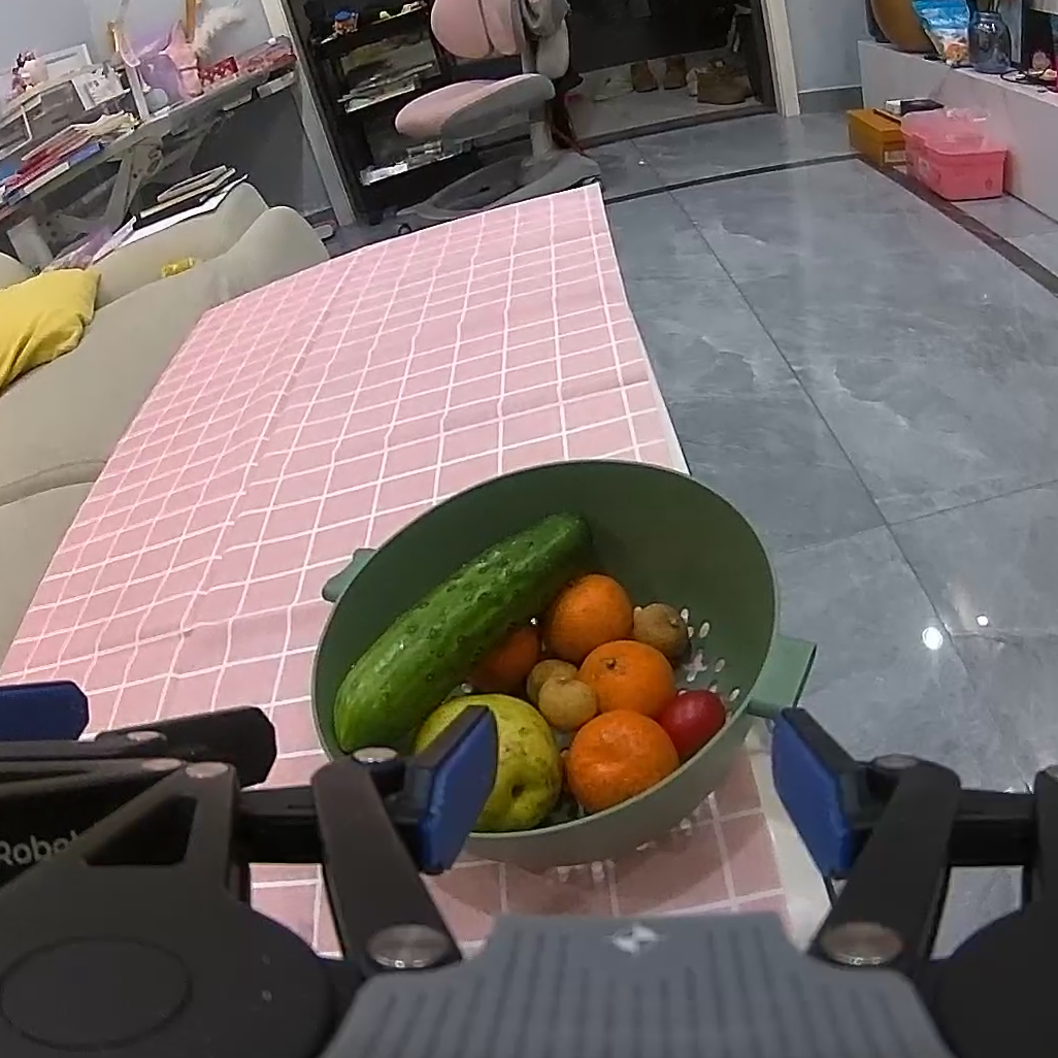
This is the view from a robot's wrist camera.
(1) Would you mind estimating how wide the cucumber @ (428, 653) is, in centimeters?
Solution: 3.5 centimeters
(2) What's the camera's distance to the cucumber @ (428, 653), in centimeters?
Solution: 30.7 centimeters
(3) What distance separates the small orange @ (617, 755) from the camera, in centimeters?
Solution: 30.0 centimeters
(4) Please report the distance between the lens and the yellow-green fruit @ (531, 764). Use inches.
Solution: 11.6 inches
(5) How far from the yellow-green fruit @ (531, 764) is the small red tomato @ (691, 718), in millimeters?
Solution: 73 millimeters
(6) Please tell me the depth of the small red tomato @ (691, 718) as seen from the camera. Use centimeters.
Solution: 32.5 centimeters
